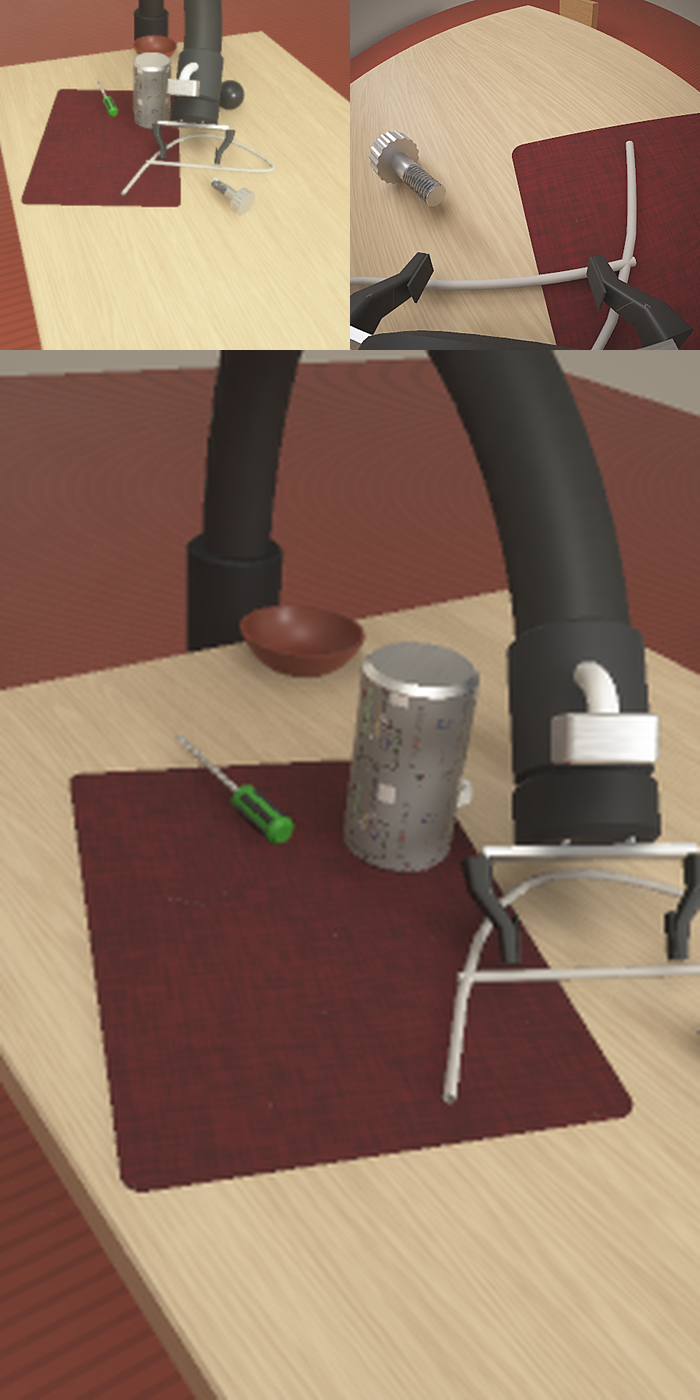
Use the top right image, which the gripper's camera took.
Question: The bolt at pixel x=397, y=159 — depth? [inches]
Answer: roughly 5.3 inches

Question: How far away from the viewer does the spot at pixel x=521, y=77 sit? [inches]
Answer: roughly 8.3 inches

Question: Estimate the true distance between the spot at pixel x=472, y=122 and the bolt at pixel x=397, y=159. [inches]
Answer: roughly 2.9 inches

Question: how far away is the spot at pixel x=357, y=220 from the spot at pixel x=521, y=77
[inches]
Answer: roughly 8.2 inches

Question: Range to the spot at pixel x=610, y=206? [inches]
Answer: roughly 5.1 inches

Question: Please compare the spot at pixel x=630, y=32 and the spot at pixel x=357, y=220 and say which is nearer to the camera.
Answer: the spot at pixel x=357, y=220

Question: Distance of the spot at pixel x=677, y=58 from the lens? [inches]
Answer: roughly 62.5 inches

